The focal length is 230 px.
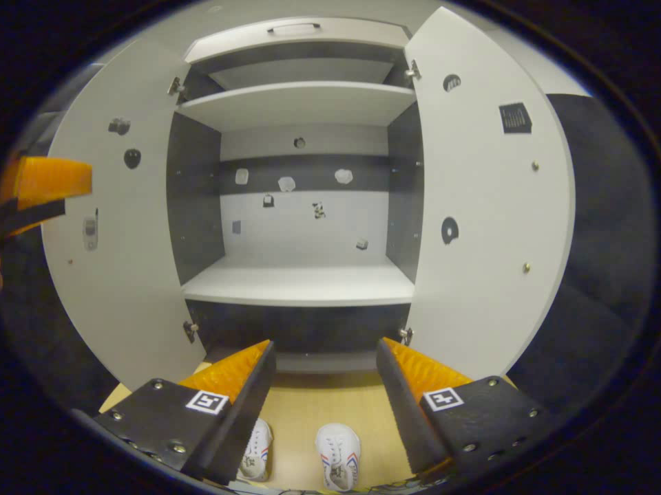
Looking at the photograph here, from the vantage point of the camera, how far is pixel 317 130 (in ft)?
1.77

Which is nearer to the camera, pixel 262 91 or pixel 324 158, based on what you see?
pixel 262 91

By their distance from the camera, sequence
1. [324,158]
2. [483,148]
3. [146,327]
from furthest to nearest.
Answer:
1. [324,158]
2. [146,327]
3. [483,148]

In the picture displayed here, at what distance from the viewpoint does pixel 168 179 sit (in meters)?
0.32

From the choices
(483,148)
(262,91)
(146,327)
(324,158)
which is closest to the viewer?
(483,148)

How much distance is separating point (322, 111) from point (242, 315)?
590mm

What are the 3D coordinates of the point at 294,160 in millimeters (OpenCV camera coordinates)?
(-98, -274, 561)

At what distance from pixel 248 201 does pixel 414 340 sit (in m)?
0.57

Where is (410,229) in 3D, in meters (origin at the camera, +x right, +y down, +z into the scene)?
(0.168, -0.044, 0.438)

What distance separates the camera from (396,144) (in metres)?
0.48

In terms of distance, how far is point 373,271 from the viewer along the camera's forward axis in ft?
1.68

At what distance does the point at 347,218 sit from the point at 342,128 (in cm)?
30.1

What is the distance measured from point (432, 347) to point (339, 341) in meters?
0.27

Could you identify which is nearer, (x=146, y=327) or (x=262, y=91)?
(x=146, y=327)

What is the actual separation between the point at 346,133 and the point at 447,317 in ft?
1.85

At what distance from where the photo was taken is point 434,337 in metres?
0.29

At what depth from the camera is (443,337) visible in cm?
26.1

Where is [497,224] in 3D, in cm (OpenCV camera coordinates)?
(16.7, -2.7, 17.3)

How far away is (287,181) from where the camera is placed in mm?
576

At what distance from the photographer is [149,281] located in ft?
0.88

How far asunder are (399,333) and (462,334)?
0.672 feet

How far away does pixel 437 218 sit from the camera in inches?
11.68

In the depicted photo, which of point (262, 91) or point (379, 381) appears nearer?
point (262, 91)
